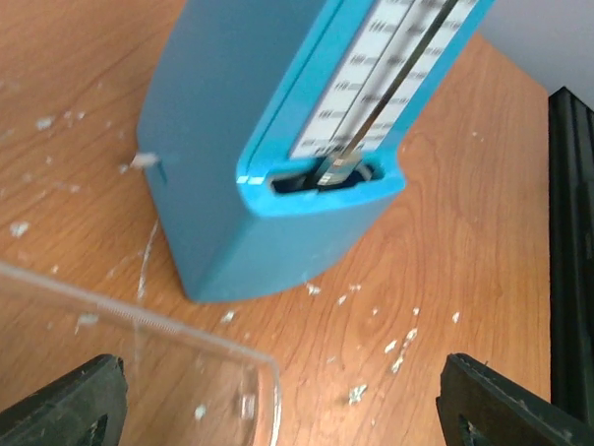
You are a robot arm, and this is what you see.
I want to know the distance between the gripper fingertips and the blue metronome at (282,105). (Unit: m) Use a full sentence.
The gap from the gripper tips to the blue metronome at (282,105) is around 0.074 m.
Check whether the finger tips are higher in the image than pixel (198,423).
Yes.
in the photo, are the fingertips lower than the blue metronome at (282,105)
Yes.
